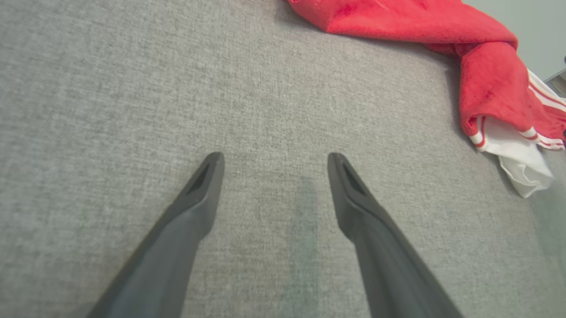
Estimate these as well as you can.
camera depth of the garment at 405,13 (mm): 198
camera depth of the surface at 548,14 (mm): 744
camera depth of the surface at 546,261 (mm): 195
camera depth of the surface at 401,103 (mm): 173
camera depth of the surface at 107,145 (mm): 81
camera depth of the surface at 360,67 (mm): 168
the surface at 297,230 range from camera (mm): 104
